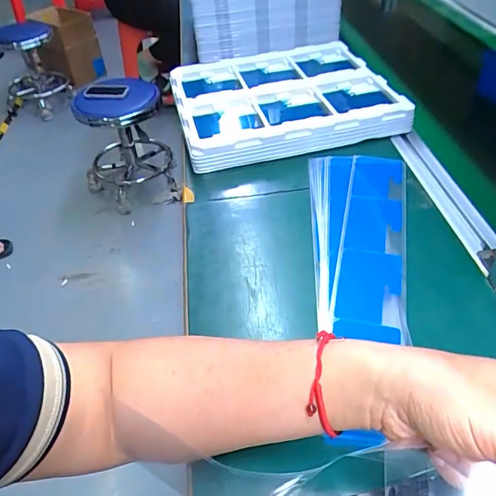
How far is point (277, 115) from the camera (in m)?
0.637
